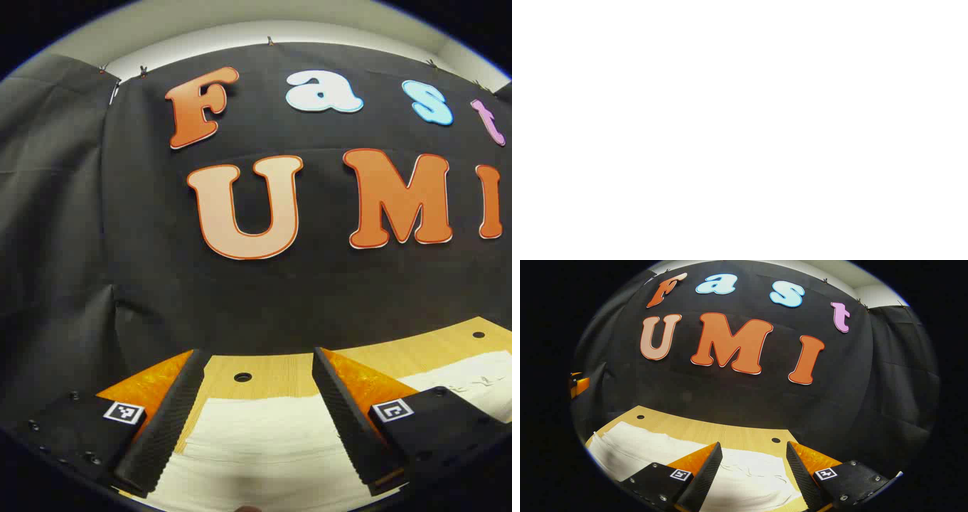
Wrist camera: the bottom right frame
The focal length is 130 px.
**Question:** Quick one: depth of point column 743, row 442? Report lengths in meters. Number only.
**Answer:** 0.551

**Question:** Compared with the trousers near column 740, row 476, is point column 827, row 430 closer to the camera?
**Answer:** No

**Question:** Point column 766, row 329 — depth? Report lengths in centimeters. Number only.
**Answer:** 51.2

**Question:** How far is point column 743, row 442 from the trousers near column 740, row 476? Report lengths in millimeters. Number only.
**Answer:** 237

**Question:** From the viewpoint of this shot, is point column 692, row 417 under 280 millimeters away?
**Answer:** No

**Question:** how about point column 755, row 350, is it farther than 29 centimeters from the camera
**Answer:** Yes

